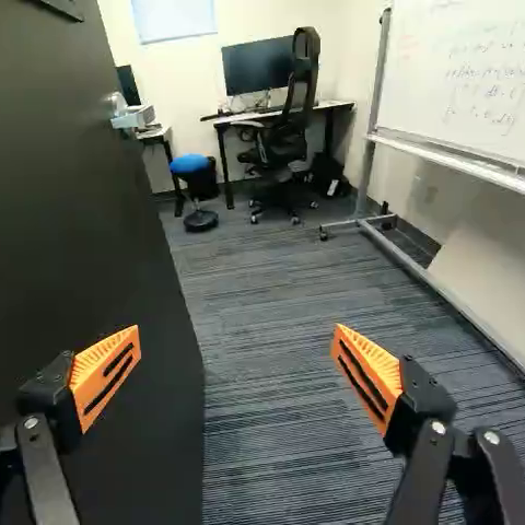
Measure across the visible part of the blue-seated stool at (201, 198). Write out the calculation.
Physical size ≈ 62.1 cm
Edges: (190, 155), (209, 229)
Size in the image = sqrt((209 - 190)^2 + (229 - 155)^2) = 76 px
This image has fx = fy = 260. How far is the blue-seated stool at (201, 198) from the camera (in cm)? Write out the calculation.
Distance from the camera = focal length * physical size / size in the image = 260 * 62.1 / 76 = 212.4 cm
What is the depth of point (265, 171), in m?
2.277
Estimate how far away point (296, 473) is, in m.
0.842
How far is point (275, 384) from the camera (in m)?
1.099
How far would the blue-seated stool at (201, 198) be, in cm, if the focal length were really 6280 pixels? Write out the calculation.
Distance from the camera = focal length * physical size / size in the image = 6280 * 62.1 / 76 = 5131.4 cm
